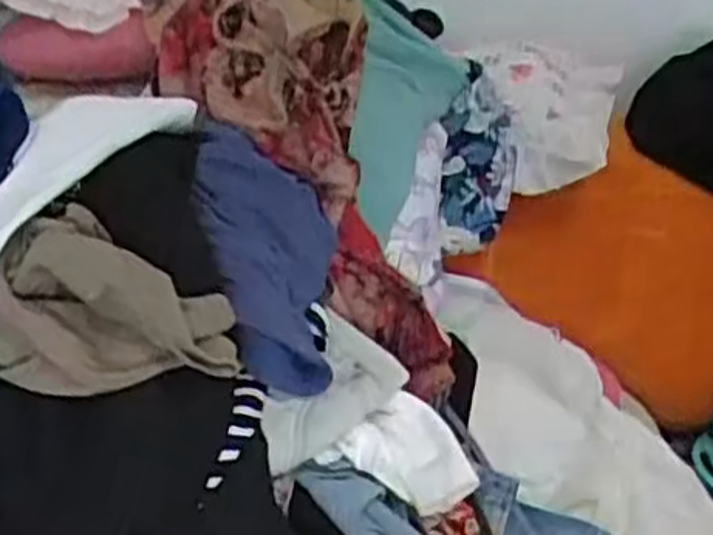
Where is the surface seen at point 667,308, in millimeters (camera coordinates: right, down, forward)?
(389, 51, 1210)

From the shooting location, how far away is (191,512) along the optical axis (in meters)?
0.61

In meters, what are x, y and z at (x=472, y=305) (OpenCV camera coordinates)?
(0.121, 0.040, 1.011)

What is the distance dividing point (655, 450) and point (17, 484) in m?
0.65

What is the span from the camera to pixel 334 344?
29.32 inches

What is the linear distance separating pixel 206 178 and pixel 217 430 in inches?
8.28

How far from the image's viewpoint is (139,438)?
1.940ft

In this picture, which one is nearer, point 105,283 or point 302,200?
point 105,283

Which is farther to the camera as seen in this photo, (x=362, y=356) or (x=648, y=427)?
(x=648, y=427)

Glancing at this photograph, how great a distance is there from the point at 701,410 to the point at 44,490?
0.98 meters

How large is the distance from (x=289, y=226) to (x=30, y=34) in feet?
1.61

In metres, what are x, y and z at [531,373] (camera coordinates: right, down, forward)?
(0.178, 0.108, 0.983)

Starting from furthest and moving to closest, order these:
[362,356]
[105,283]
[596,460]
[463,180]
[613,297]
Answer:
[613,297], [463,180], [596,460], [362,356], [105,283]

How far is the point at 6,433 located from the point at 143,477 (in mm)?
86

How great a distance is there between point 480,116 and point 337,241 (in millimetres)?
315

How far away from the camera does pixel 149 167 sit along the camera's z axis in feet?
2.25

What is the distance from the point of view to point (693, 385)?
127.1 centimetres

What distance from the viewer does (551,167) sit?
3.510 ft

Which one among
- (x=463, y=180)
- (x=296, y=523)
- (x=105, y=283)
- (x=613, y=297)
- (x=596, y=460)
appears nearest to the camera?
(x=105, y=283)

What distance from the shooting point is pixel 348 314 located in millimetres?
833

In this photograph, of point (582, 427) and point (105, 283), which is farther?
point (582, 427)

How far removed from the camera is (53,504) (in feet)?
1.92

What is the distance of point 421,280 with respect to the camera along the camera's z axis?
3.070ft
